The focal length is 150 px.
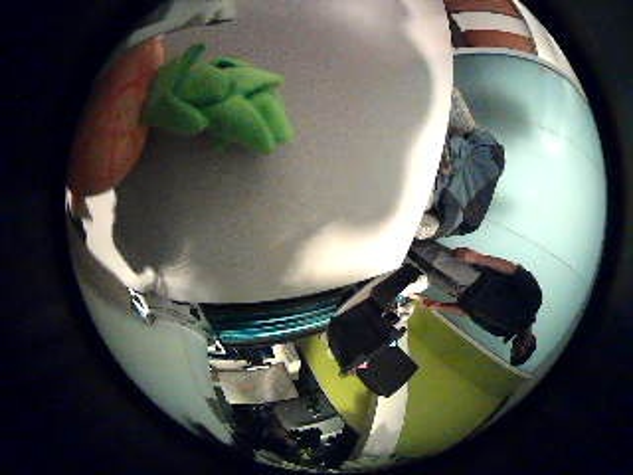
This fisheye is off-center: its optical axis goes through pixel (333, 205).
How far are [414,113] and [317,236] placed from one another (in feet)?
0.555

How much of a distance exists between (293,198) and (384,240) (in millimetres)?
138

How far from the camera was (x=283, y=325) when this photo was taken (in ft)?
0.709

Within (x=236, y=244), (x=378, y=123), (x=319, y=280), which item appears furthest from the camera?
(x=319, y=280)

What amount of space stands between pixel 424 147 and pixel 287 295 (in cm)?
24.2

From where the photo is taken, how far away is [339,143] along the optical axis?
11.2cm

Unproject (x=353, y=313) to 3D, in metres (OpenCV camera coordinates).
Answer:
(0.102, 0.646, 0.736)

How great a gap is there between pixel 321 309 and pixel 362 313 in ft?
2.212

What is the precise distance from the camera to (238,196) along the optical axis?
0.088m

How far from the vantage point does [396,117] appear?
0.131 m

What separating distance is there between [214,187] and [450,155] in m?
0.982

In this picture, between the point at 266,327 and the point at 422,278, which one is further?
the point at 422,278

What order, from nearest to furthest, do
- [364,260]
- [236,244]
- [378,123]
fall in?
[236,244]
[378,123]
[364,260]

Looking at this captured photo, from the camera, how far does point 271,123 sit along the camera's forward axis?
0.061m

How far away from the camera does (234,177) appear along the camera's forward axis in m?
0.083

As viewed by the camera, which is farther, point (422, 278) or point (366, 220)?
point (422, 278)

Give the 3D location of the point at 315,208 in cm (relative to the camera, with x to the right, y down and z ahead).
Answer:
(-1.6, 0.5, 12.1)

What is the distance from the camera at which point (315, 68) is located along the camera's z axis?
3.19 inches

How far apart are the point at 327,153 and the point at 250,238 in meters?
0.087

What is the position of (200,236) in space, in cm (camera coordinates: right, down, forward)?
(-9.5, 2.4, 8.1)

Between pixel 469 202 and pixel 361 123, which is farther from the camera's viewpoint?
pixel 469 202

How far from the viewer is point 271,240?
111mm

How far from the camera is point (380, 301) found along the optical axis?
0.753 metres
